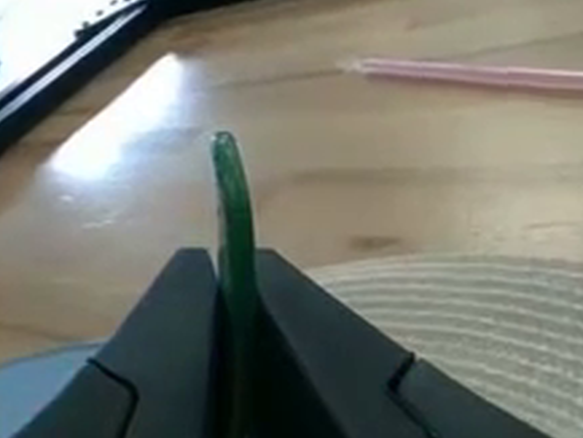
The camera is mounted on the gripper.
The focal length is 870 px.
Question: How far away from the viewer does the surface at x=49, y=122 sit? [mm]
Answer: about 630 millimetres

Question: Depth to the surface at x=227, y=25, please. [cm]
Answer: about 64 centimetres

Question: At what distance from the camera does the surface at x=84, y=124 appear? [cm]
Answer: about 59 centimetres

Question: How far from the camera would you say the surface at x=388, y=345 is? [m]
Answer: about 0.08 metres

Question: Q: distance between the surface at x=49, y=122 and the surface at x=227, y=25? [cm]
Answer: about 15 centimetres

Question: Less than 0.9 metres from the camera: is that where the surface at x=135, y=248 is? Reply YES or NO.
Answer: YES

